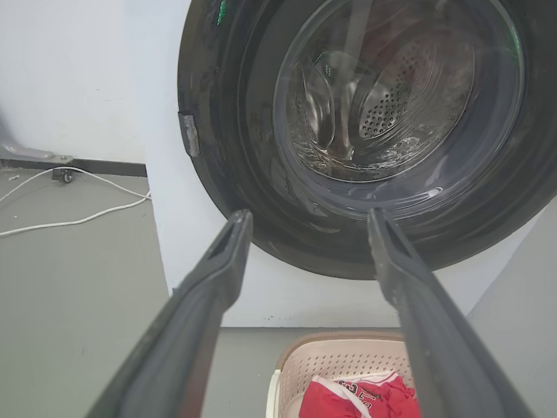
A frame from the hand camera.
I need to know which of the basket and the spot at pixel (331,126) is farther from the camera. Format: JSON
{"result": "basket"}
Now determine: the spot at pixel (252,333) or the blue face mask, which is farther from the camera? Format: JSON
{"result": null}
